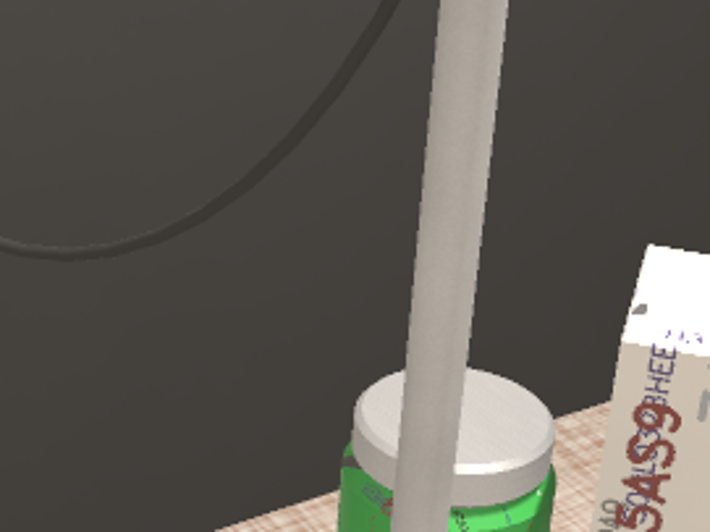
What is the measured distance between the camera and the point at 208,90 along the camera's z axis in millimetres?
736

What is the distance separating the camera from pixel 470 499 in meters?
0.458

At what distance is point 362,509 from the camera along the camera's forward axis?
18.60 inches

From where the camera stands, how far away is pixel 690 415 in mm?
437
